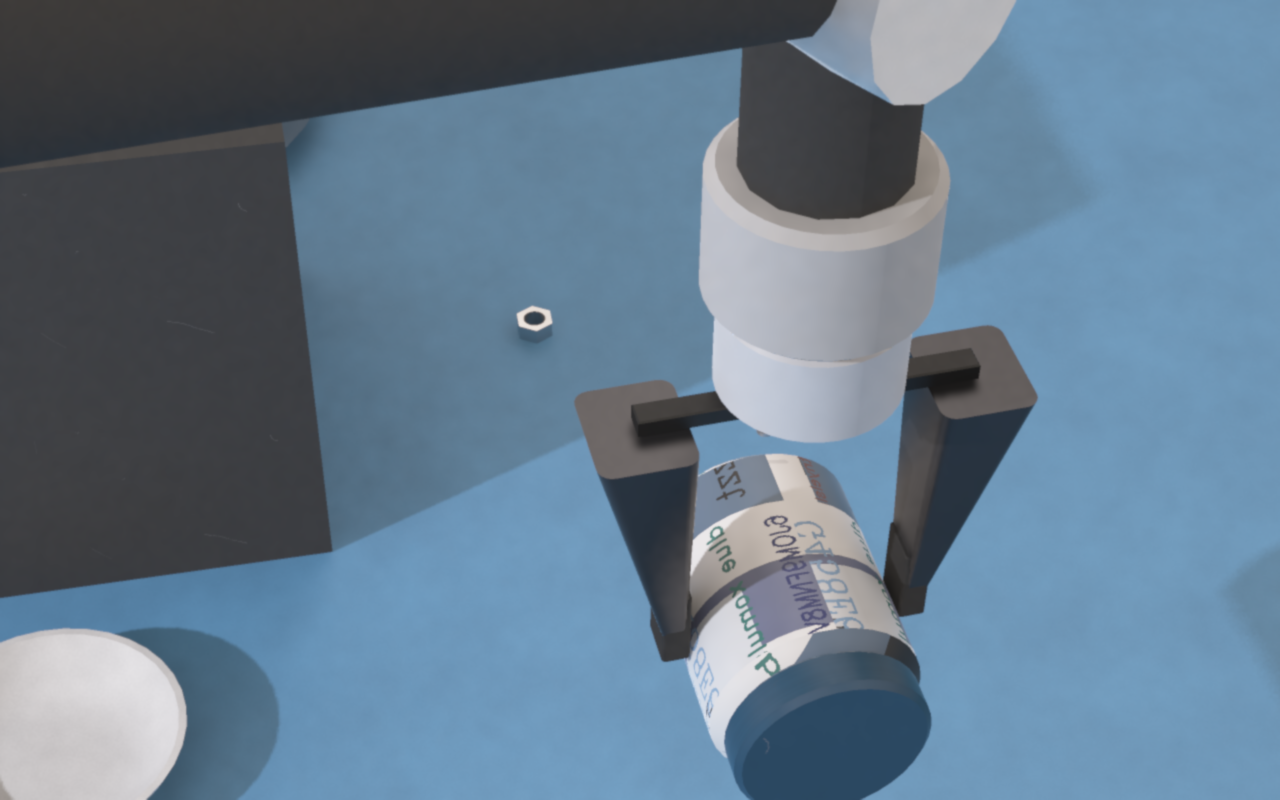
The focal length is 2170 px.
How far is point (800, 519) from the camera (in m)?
0.687
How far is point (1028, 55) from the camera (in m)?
1.237
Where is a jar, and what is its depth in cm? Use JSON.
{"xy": [797, 637], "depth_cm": 65.3}
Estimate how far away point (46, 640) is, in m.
0.879
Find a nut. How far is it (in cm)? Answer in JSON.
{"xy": [537, 319], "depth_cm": 105.7}
